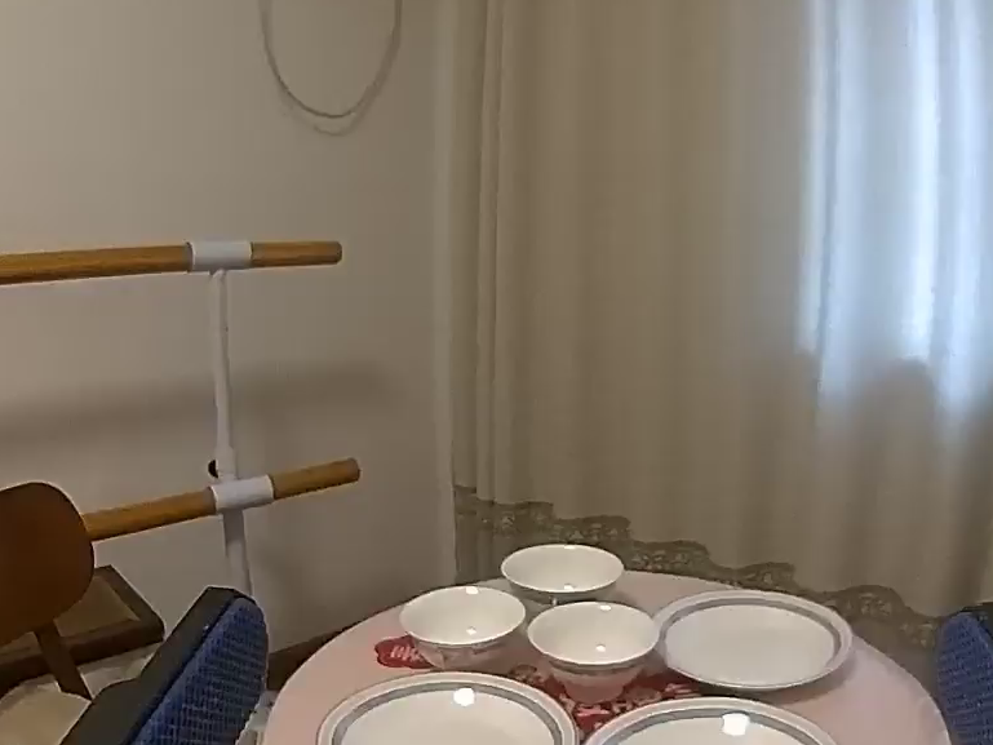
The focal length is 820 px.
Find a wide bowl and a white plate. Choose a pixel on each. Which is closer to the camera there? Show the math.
Wide bowl: at (462, 626), depth ≈ 72.2 cm
White plate: at (455, 743), depth ≈ 55.8 cm
Compare the depths: 55.8 < 72.2
Closer: white plate
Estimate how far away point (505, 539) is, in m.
2.22
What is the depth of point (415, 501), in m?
2.47
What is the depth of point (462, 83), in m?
2.29
